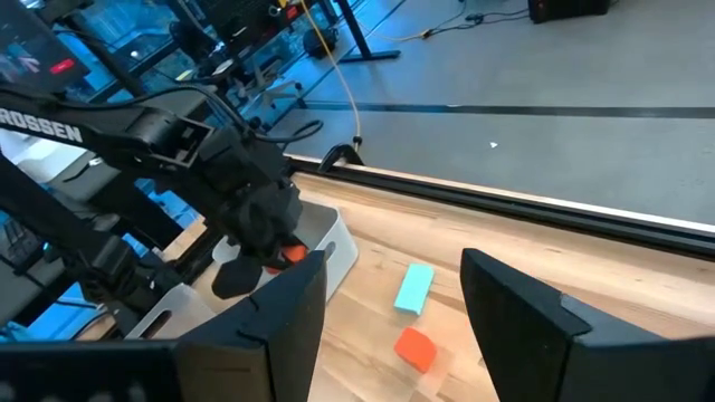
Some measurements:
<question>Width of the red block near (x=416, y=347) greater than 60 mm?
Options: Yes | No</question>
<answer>No</answer>
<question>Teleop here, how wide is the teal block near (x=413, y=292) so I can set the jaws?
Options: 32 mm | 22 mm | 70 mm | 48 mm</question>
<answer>32 mm</answer>
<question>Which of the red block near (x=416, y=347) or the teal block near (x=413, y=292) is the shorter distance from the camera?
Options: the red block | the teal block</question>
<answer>the red block</answer>
